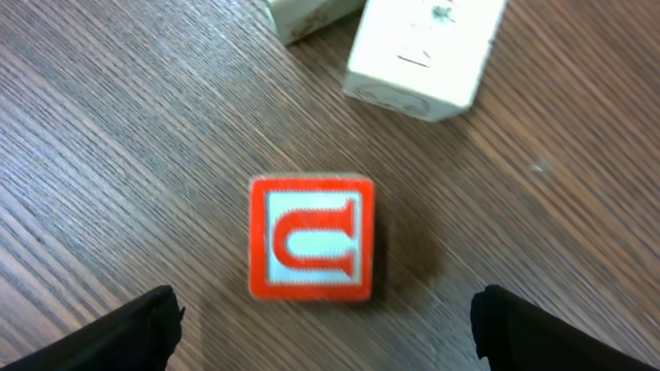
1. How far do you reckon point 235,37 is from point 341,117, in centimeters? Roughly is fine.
4 centimeters
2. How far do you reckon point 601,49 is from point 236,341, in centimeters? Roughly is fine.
16 centimeters
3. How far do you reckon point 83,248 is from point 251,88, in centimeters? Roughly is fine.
8 centimeters
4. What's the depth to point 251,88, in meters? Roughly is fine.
0.11 meters
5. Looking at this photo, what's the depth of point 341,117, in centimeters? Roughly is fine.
11 centimeters
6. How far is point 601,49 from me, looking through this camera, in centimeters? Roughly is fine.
11 centimeters
